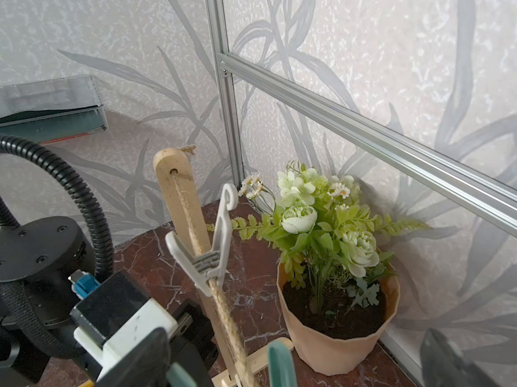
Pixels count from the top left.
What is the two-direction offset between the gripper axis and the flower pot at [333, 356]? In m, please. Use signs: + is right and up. [0.060, -0.329]
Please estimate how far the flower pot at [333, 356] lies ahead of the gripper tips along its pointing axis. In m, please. 0.208
